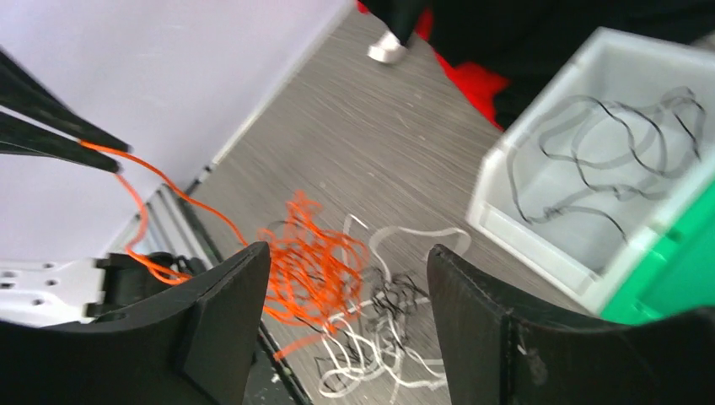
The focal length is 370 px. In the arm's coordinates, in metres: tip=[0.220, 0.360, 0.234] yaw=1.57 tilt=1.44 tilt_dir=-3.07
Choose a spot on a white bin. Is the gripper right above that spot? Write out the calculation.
White bin: pixel (642, 72)
Spot straight below the gripper: (467, 342)
Error right in the picture ~ 0.177 m
Error up in the picture ~ 0.168 m
Picture right, in the arm's axes = (cos(yaw), sin(yaw)) = (cos(1.57), sin(1.57)) = (0.001, 1.000)
Picture up, in the arm's axes = (-sin(yaw), cos(yaw)) = (-1.000, 0.001)
Move = error right * picture right + error up * picture up = 0.177 * (0.001, 1.000) + 0.168 * (-1.000, 0.001) = (-0.168, 0.177) m
Target = tip + move = (0.220, 0.360) + (-0.168, 0.177) = (0.052, 0.537) m
Length of the move = sqrt((-0.168)**2 + 0.177**2) = 0.244 m
Lined up (within 0.02 m)? 0.244 >= 0.02, so no
